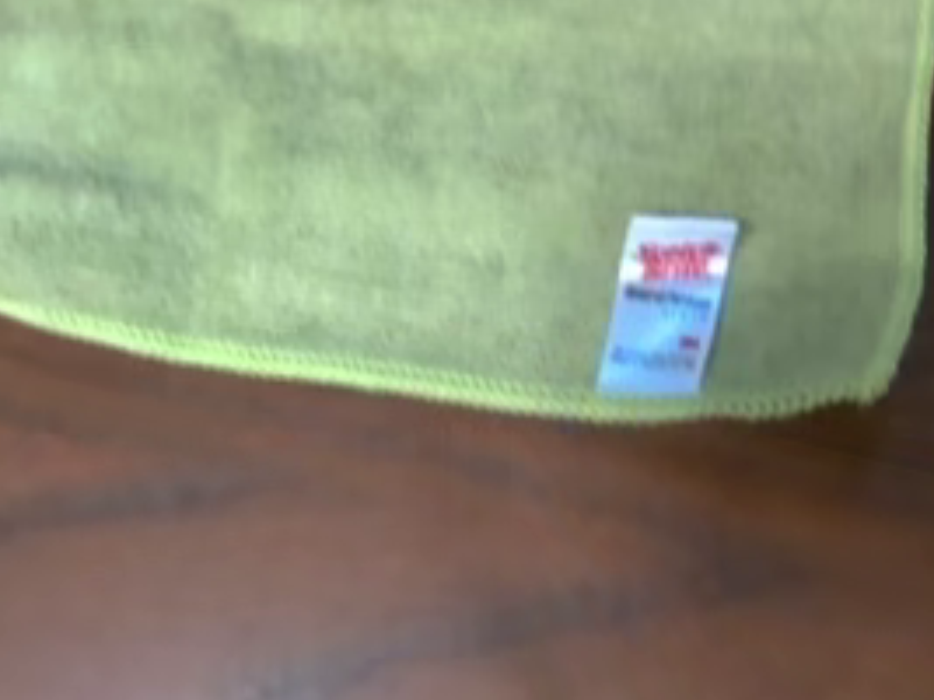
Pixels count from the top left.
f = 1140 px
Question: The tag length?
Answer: About 3.6 centimetres.

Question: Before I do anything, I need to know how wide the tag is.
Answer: About 2.0 centimetres.

